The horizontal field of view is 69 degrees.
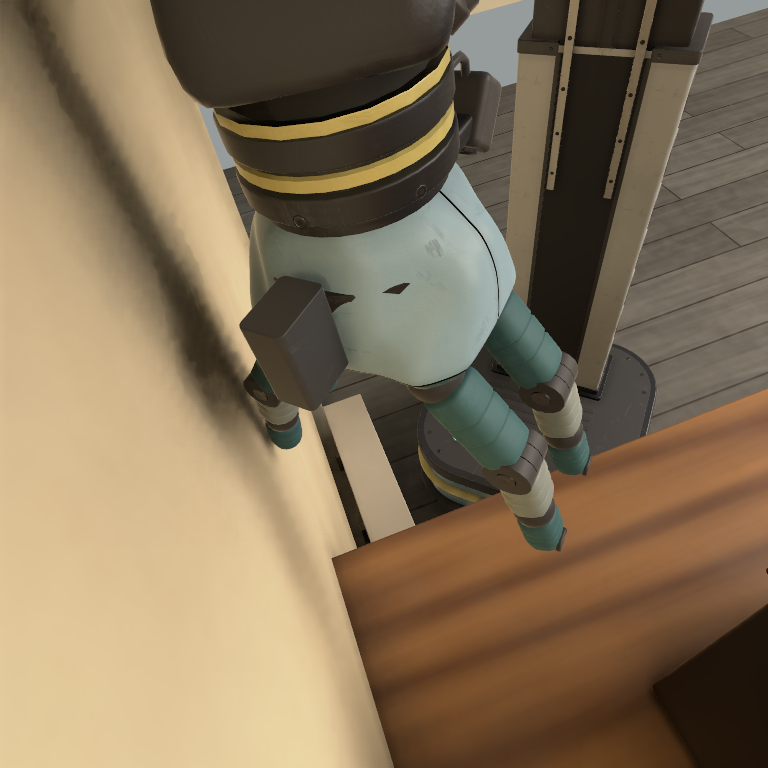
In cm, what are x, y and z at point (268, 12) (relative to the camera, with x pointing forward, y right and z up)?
(10.4, -2.2, 6.9)

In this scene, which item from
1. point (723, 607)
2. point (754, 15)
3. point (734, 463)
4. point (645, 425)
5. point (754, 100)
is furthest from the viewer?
point (754, 15)

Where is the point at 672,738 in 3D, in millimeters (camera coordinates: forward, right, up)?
(318, 165, -203)

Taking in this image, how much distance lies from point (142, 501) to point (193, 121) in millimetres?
693

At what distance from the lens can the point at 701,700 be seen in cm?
27.8

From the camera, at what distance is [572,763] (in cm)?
31.6

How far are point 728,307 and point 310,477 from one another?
4.995ft

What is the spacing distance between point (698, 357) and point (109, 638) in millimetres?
1659

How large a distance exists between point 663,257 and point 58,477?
192.8cm

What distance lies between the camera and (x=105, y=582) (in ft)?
0.219

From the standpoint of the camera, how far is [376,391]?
153.3 centimetres

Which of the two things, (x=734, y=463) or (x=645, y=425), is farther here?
(x=645, y=425)

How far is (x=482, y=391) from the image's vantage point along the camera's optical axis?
0.175m

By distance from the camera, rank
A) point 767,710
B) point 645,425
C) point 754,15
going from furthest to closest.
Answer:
point 754,15 > point 645,425 > point 767,710

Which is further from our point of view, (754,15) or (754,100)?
(754,15)

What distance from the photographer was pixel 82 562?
63 mm

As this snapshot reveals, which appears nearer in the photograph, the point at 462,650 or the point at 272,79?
the point at 272,79

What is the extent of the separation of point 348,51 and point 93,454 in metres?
0.086

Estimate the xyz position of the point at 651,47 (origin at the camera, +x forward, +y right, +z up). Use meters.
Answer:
(0.649, 0.313, 0.394)

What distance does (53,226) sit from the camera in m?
0.091

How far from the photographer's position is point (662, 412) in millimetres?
1385

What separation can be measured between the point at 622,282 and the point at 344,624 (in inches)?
30.44

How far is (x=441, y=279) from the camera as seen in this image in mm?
147
